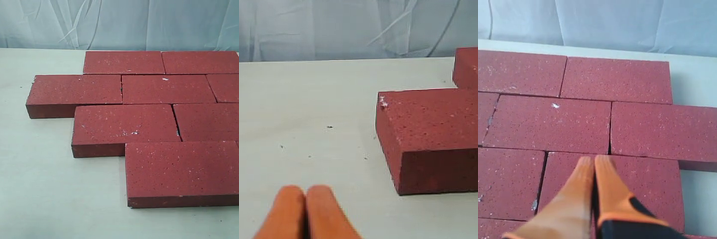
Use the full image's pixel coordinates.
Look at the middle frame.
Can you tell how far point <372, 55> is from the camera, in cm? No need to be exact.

about 75 cm

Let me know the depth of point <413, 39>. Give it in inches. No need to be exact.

about 29 in

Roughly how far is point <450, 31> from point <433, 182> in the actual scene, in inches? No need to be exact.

about 16 in

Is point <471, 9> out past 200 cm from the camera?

no

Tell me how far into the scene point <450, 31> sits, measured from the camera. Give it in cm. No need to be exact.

about 74 cm

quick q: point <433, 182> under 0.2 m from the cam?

no

